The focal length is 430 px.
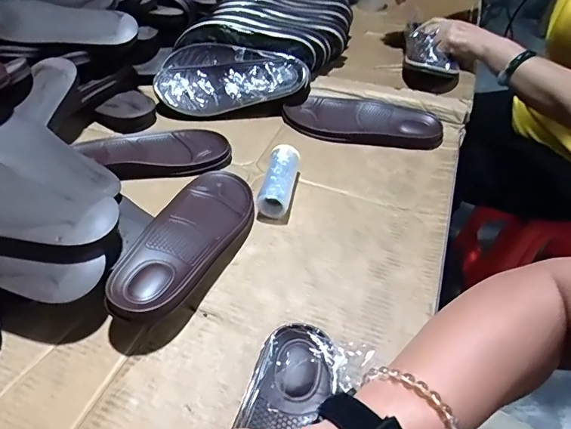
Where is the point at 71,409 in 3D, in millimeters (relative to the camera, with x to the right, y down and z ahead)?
(-189, 173, 377)

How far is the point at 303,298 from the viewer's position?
1.505 feet

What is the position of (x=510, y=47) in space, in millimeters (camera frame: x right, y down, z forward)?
(371, -276, 702)

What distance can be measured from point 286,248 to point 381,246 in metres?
0.116

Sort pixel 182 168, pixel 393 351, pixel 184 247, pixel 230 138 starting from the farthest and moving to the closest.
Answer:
1. pixel 230 138
2. pixel 182 168
3. pixel 184 247
4. pixel 393 351

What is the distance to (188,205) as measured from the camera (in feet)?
1.733

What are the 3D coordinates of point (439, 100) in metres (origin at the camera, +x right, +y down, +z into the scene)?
(0.253, -0.187, 0.703)

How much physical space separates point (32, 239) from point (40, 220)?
0.026m

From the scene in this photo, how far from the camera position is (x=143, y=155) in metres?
0.633

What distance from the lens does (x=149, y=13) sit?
0.788m

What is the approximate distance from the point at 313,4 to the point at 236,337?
0.686m

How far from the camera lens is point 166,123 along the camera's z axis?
0.715 metres

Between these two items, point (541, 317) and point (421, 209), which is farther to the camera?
point (421, 209)

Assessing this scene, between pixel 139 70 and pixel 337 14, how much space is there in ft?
1.295

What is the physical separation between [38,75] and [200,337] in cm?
48.8

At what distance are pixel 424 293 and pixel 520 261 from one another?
0.676 meters

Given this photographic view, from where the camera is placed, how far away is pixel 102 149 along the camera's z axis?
62.4 cm

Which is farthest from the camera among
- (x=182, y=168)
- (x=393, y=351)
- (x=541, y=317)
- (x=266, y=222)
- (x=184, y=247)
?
(x=182, y=168)

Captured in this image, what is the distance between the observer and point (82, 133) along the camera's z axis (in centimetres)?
70.2

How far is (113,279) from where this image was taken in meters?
0.413

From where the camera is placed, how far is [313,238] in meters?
0.523

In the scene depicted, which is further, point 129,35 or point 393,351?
point 129,35

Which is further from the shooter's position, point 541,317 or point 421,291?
point 421,291
